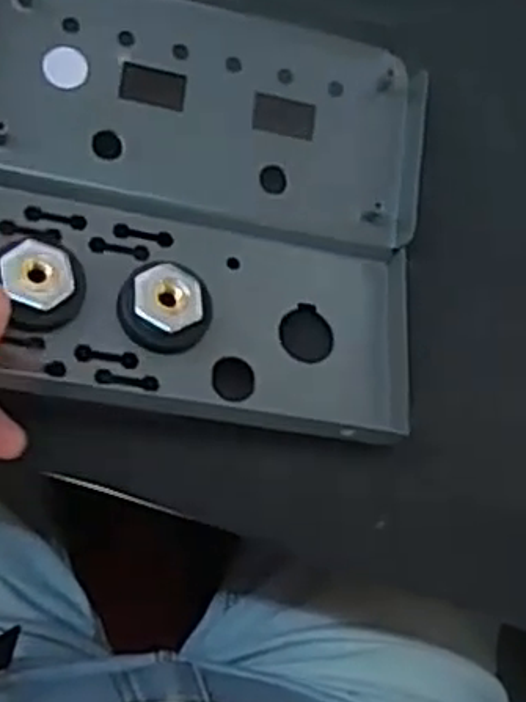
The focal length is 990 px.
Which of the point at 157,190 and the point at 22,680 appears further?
the point at 22,680

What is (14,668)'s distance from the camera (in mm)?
508

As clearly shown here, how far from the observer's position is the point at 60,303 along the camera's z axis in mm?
310

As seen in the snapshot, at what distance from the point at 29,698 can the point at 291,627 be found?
0.149 m

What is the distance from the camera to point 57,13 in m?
0.331

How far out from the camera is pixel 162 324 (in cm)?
31.5

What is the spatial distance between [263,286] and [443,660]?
0.308 meters

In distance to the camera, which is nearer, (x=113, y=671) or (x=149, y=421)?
(x=149, y=421)

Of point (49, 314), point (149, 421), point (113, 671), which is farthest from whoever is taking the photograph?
point (113, 671)

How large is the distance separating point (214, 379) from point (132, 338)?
0.030 meters

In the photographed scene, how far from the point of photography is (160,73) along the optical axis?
1.116 feet

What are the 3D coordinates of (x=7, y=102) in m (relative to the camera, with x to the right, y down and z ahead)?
(-0.086, -0.083, 0.324)

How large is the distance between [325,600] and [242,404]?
0.270 meters

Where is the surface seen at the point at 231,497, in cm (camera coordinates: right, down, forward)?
(-1.1, 5.2, 35.2)

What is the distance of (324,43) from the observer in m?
0.360

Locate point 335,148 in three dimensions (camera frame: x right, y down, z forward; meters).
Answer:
(0.026, -0.073, 0.355)

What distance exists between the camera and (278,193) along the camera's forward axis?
0.349 m

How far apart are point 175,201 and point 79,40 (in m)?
0.065

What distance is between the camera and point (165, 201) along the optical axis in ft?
1.112

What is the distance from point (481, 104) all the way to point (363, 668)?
1.029 feet

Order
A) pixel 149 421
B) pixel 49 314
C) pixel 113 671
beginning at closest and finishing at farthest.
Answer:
1. pixel 49 314
2. pixel 149 421
3. pixel 113 671

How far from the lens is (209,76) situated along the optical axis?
345mm

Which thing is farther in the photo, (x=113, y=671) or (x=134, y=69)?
(x=113, y=671)
